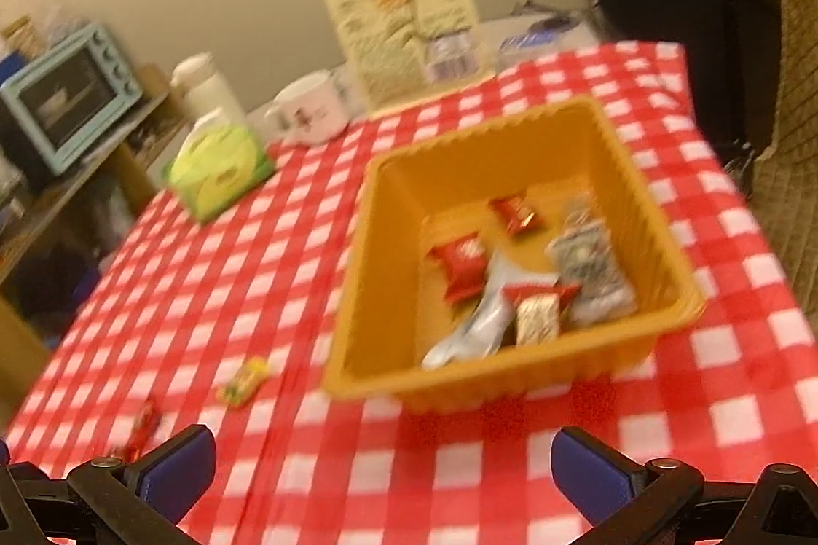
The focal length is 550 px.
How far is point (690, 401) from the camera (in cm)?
27.9
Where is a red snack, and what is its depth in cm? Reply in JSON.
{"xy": [145, 424], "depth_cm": 44.7}
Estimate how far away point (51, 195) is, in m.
1.163
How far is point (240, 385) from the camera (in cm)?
43.2
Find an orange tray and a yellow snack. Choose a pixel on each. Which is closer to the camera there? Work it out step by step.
Orange tray: at (661, 261), depth ~ 28.3 cm
Yellow snack: at (242, 382), depth ~ 43.5 cm
Compare the depths: 28.3 < 43.5
Answer: orange tray
